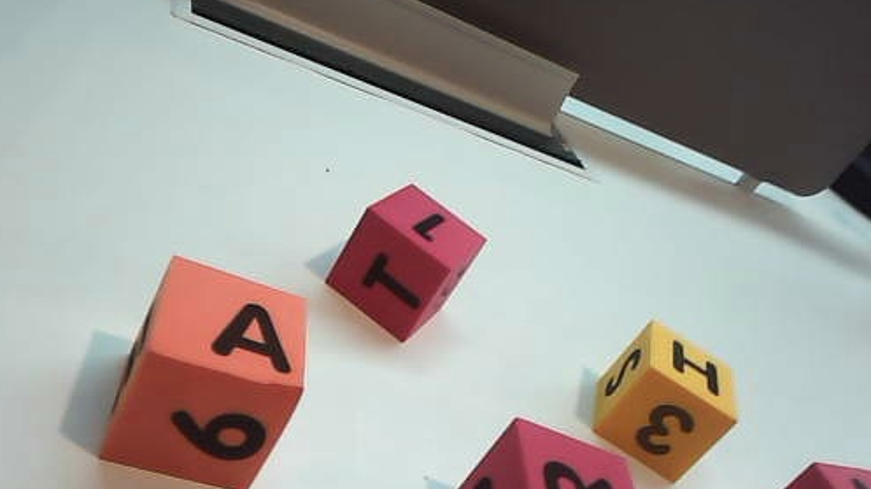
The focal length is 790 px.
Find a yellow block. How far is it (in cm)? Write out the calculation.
Position in the image: (665, 396)
Edge pixels: (611, 365), (719, 437)
Size in the image = √((719 - 611)² + (437 - 365)²) = 130 px
Actual size ≈ 6.5 cm
Depth = focal length · actual size / size in the image = 790 · 6.5 / 130 = 39.5 cm
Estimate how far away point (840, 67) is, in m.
0.866
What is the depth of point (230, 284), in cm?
27.9
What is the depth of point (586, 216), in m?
0.647
